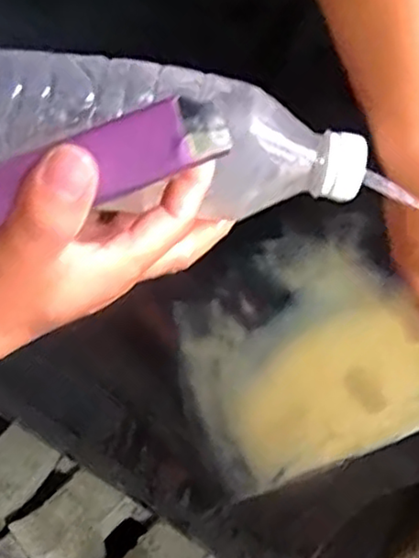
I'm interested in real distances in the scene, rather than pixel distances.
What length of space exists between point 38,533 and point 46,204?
90.1 cm

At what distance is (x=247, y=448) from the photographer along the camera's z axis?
1.875ft

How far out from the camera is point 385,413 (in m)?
0.464

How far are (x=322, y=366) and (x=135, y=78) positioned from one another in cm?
25.5

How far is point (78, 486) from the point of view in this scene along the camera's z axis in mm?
1127

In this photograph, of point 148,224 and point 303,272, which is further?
point 303,272

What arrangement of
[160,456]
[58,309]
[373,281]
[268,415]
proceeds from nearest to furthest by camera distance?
[58,309] → [373,281] → [268,415] → [160,456]

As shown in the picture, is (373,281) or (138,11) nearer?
(373,281)

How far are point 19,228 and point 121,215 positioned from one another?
0.107 meters

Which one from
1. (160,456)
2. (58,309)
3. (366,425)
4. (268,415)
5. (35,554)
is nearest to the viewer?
(58,309)

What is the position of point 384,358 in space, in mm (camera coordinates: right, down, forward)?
(117, 54, 450)

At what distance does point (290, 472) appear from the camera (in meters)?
0.554

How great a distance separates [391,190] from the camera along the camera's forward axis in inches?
13.76

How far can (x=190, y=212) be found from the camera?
1.016ft

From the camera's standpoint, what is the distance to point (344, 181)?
13.47 inches

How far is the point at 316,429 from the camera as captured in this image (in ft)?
1.681

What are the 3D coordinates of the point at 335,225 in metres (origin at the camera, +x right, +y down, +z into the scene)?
(0.080, -0.034, 0.435)

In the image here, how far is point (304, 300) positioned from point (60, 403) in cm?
35.8

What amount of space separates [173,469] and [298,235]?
344mm

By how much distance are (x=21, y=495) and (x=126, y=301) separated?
48.6 centimetres

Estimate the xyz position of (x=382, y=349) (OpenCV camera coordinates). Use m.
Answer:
(0.115, 0.047, 0.448)

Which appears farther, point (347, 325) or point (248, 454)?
point (248, 454)

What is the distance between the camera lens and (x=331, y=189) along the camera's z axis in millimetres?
346
